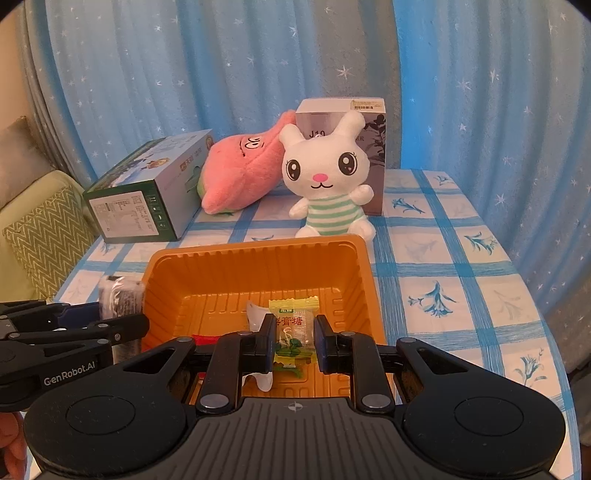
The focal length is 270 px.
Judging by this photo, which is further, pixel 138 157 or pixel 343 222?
pixel 138 157

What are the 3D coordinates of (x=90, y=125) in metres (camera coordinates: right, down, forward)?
(-0.876, -0.558, 0.842)

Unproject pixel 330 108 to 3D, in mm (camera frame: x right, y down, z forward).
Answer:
(53, -219, 365)

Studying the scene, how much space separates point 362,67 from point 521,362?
0.552 metres

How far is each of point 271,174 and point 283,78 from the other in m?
0.314

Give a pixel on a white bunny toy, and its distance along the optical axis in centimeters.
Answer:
(327, 185), 34.8 centimeters

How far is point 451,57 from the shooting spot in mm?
393

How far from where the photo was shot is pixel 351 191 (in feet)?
1.168

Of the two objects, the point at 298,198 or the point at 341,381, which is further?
the point at 298,198

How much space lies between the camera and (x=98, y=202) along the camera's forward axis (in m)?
0.424

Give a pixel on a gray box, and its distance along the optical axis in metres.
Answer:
(373,148), 0.375 metres

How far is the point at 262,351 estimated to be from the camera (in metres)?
0.091

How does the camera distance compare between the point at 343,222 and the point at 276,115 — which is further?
the point at 276,115

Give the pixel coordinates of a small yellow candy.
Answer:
(294,332)

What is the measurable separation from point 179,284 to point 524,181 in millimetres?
732

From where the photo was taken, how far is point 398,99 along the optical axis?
1.599 ft

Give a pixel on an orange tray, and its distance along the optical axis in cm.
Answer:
(255, 259), 32.7 cm

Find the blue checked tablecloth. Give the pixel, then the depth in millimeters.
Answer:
(443,259), 363 millimeters

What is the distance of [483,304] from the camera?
0.294 m

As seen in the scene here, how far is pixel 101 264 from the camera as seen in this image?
17.52 inches

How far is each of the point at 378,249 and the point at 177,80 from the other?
67.8 cm

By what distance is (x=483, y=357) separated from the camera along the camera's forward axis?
246 millimetres
